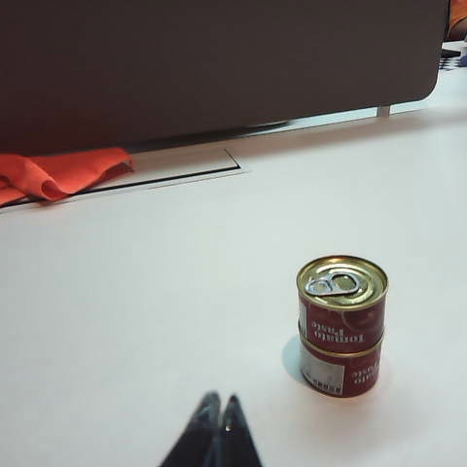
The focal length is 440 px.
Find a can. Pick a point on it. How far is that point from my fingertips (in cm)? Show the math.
Where the fingertips would meet: at (221, 411), depth ≈ 9.5 cm
Can: at (341, 289), depth ≈ 25.6 cm
Forward = object depth - fingertip depth = 25.6 - 9.5 = 16.1 cm
Right of the fingertips ≈ 5.4 cm
Down from the fingertips ≈ -0.6 cm
Total distance = √(forward² + right² + down²) = √(16.1² + 5.4² + (-0.6)²) = 17.0 cm
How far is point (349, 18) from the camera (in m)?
0.697
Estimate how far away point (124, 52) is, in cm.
61.9
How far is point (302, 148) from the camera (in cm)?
69.2
